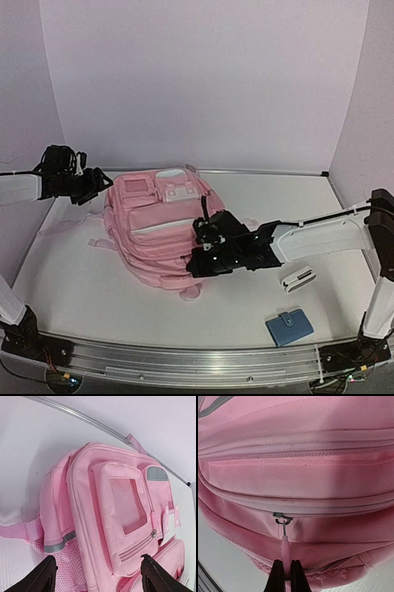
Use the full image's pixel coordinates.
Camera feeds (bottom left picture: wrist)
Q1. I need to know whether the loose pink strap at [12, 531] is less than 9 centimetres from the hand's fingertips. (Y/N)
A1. N

